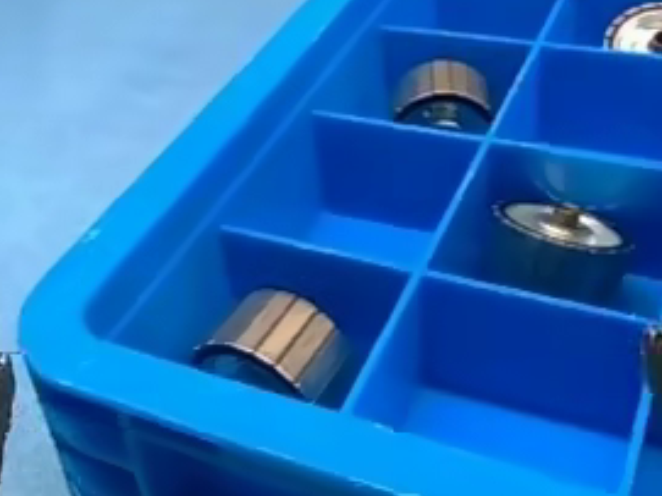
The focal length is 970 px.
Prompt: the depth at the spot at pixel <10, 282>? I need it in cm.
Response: About 29.8 cm.

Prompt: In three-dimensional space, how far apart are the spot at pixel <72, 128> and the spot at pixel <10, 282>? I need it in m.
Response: About 0.096 m.

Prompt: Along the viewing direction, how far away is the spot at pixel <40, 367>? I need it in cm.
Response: About 17.8 cm.

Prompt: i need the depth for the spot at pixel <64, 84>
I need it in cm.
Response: About 40.4 cm.

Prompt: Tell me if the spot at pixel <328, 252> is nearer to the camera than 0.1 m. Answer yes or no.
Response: No.

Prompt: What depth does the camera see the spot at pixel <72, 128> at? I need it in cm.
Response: About 37.4 cm.

